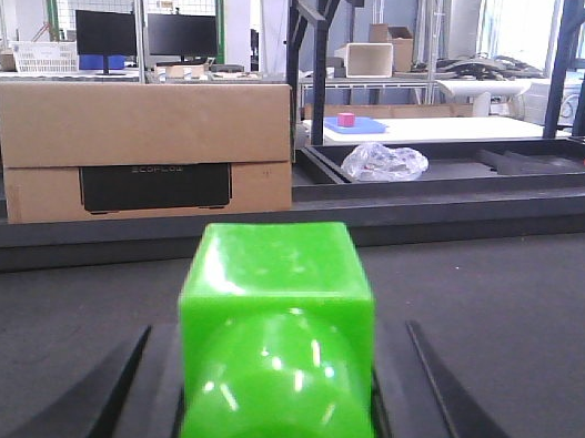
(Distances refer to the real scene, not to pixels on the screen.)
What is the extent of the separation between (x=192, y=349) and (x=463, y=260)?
35.79 inches

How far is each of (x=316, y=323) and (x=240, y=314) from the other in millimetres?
12

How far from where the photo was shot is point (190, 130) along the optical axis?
0.877 meters

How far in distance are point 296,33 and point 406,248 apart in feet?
3.317

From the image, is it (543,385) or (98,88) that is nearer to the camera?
(543,385)

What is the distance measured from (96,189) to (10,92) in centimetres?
18.7

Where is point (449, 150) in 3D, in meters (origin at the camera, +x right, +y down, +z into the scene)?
(0.564, -0.250, 2.009)

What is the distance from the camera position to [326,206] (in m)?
1.128

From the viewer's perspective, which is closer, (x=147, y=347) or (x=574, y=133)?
(x=147, y=347)

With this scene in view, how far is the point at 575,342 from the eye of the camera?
0.700 metres

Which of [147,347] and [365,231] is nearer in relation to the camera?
[147,347]

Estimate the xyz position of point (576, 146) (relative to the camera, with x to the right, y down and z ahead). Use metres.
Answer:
(0.980, -0.251, 1.949)

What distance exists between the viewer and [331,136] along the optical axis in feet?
6.973

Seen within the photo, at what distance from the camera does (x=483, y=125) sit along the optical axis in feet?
8.085

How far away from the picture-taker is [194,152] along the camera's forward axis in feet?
2.912

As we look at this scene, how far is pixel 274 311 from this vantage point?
8.5cm

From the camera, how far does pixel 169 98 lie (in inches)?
33.78

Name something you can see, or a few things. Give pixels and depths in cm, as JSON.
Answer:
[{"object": "conveyor", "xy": [547, 328], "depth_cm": 72.9}, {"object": "green block", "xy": [275, 277], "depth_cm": 9.0}]
